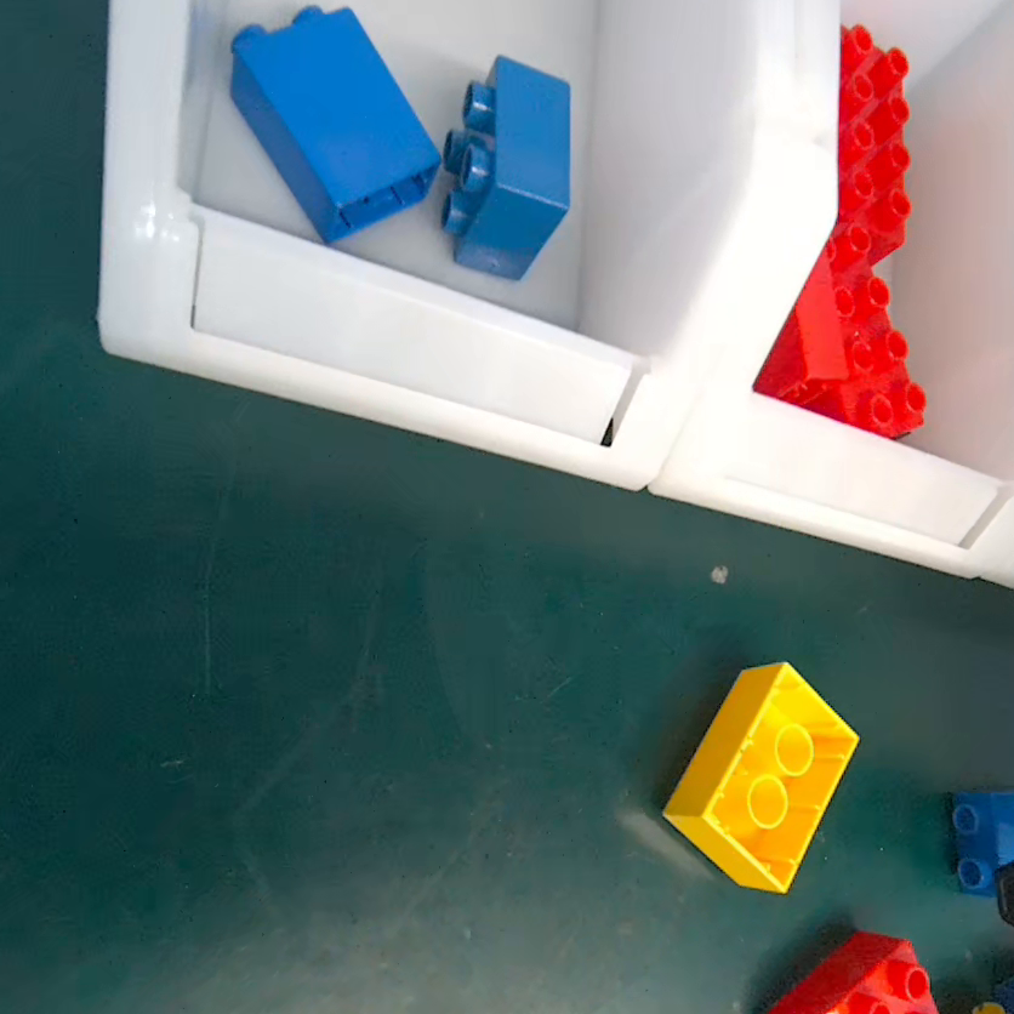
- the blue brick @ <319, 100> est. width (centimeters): 3
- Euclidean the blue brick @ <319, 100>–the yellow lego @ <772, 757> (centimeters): 19
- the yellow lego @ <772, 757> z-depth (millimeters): 215
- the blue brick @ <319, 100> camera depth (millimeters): 187
